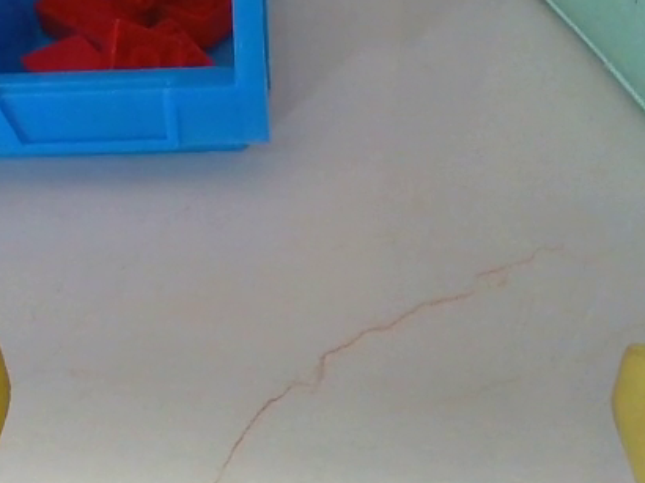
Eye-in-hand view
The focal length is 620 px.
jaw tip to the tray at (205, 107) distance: 17.6cm
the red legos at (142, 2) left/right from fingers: 8.9cm to the left
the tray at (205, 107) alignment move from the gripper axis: 4.4cm to the left, then 2.7cm down
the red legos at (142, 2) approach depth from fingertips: 25.7cm
